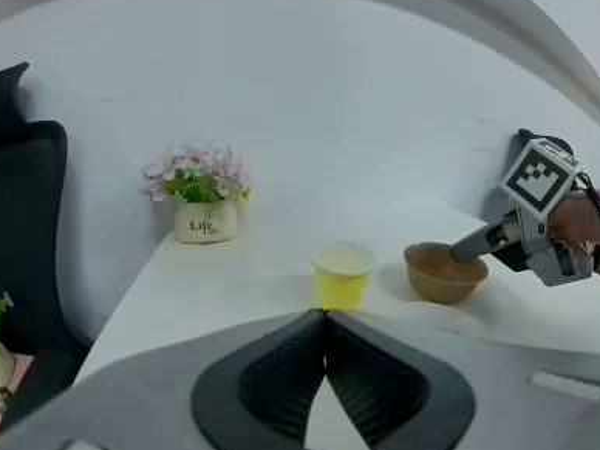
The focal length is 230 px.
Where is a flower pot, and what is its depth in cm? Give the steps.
Position in the image: (201, 225)
Endpoints: (175, 222), (237, 222)
Span in the image = 237 - 175 = 62 px
Real span ≈ 11.8 cm
Distance = focal length * real span / span in the image = 230 * 11.8 / 62 = 43.8 cm
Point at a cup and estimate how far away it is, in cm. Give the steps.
Position in the image: (334, 274)
Endpoints: (314, 276), (368, 276)
Span in the image = 368 - 314 = 54 px
Real span ≈ 5.5 cm
Distance = focal length * real span / span in the image = 230 * 5.5 / 54 = 23.4 cm
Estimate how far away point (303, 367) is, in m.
0.085
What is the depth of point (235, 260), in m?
0.366
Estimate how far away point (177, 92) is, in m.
0.430
